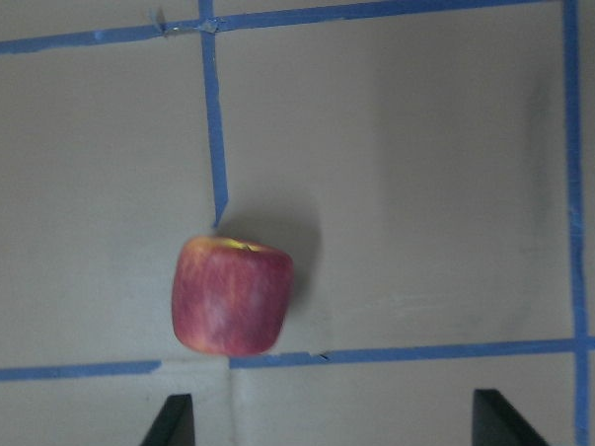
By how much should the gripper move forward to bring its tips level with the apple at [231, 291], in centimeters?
12.7 cm
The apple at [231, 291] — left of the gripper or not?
yes
